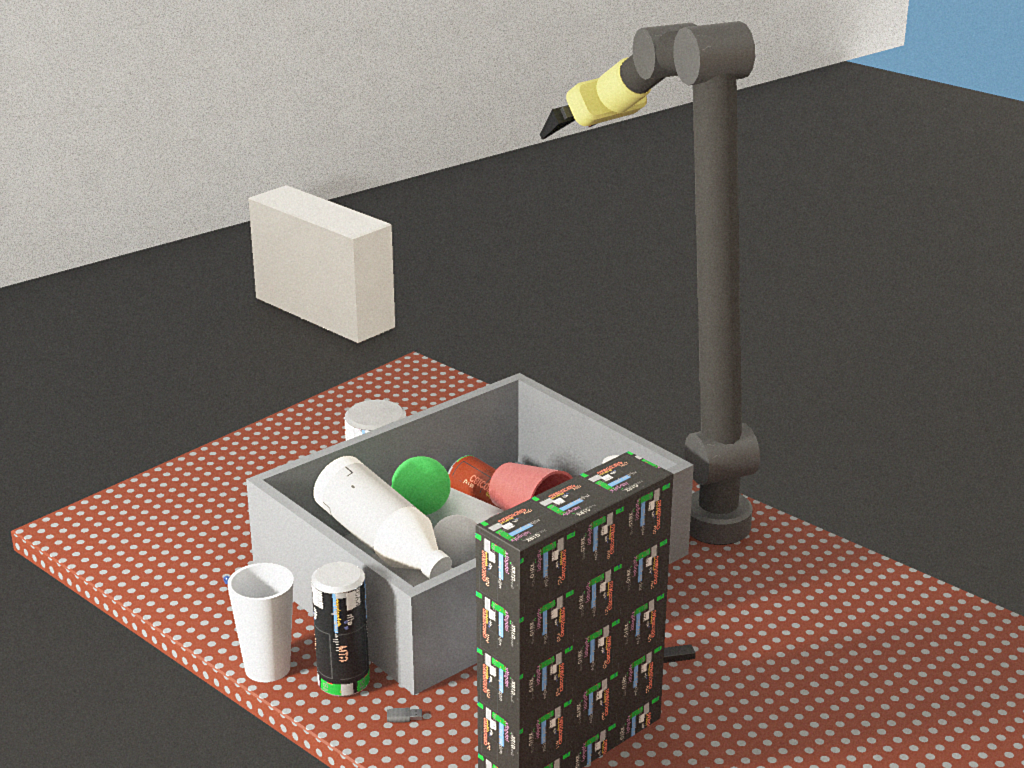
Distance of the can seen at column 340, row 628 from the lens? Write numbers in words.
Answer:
one hundred sixty-two centimetres
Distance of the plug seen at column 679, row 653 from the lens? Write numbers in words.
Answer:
one hundred seventy-two centimetres
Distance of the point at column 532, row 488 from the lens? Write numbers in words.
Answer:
one hundred seventy-seven centimetres
